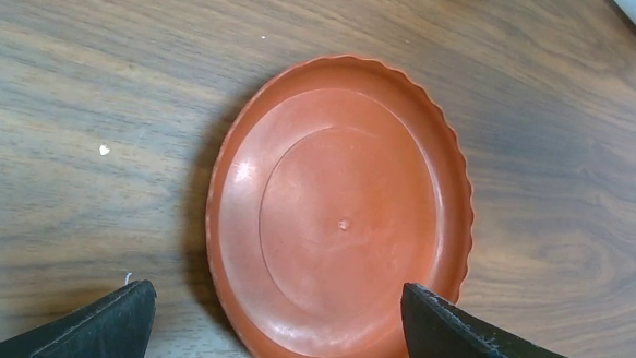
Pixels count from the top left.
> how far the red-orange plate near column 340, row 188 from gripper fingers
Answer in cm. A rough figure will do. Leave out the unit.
10
